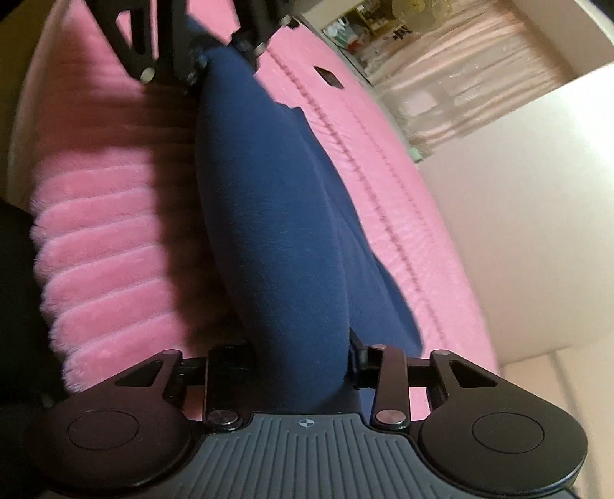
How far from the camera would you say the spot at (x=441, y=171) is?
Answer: Measured from the camera, the spot at (x=441, y=171) is 4.7 ft away.
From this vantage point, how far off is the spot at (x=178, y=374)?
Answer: From the lens, the spot at (x=178, y=374) is about 0.3 ft away.
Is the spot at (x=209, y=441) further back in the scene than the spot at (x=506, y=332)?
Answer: nope
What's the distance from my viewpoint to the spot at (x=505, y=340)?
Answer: The distance from the camera to the spot at (x=505, y=340) comes out to 4.5 ft.
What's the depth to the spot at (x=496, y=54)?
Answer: The range from the camera to the spot at (x=496, y=54) is 5.2 ft.
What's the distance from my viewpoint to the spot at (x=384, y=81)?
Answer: The spot at (x=384, y=81) has a depth from the camera of 7.2 ft.
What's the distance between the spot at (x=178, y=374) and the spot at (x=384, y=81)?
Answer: The vector from the spot at (x=178, y=374) to the spot at (x=384, y=81) has a length of 9.3 ft.
